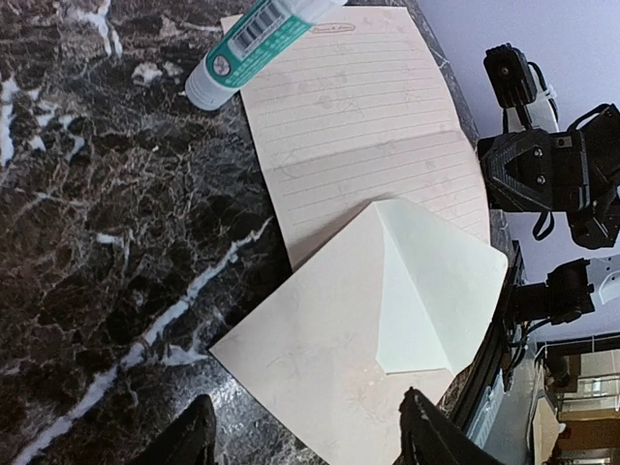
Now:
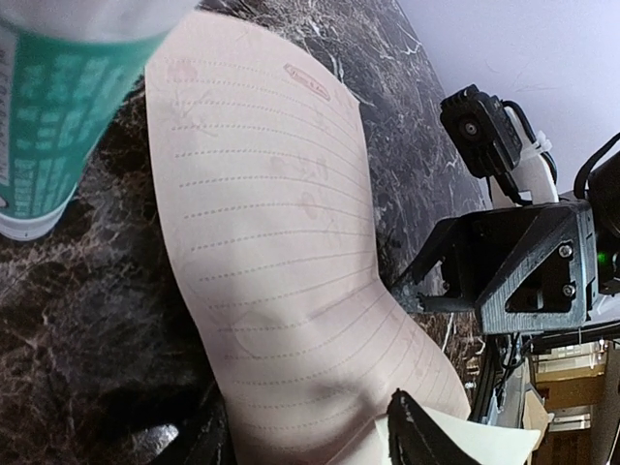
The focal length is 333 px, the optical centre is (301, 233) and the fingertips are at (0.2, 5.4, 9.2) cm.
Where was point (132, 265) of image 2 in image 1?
[238, 138]
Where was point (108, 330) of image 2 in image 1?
[221, 164]
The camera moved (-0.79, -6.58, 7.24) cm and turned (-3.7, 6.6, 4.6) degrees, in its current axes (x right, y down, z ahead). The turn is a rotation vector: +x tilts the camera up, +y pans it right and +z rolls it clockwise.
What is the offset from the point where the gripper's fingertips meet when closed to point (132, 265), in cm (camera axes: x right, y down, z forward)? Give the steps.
In image 1: (238, 138)
Lens distortion: significant, but it mostly cancels in the depth
Corrected for the turn = (238, 138) rotated by (3.7, -6.6, -4.6) degrees = (187, 118)
Parallax in y = 118 - 265 = -147 px
Pixels from centre = 118 - 233 = -115 px
Depth = (focal length * move down - pixels from centre * move ahead) / parallax = (333 * (-6.58) - (-115) * 7.24) / (-147) = (-2191.14 - (-832.6)) / (-147) = -1358.54 / (-147) = 9.2 cm
Right of the camera: about -5.2 cm
Down from the camera: about 1.0 cm
From the fingertips = (right, down, depth) - fingertips = (-5.2, 1.0, 9.2) - (0.2, 5.4, 9.2) = (-5.4, -4.4, 0.0) cm
Would the fingertips close on that exact spot? no
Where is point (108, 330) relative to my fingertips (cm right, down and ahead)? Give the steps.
In image 1: (221, 164)
Lens distortion: too large to triangulate
Depth by eye: about 7.7 cm
Right of the camera: about -5.2 cm
Down from the camera: about 2.6 cm
From the fingertips = (right, down, depth) - fingertips = (-5.2, 2.6, 7.7) - (0.2, 5.4, 9.2) = (-5.4, -2.8, -1.5) cm
Would the fingertips close on that exact spot? no
